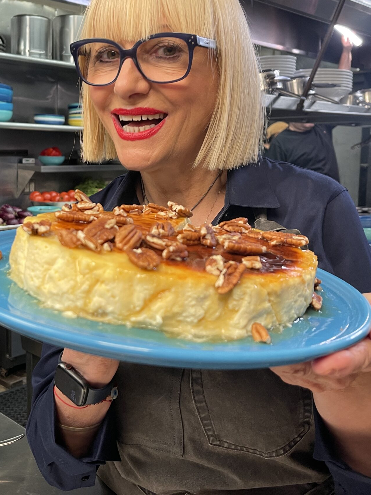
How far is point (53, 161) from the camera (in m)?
5.52
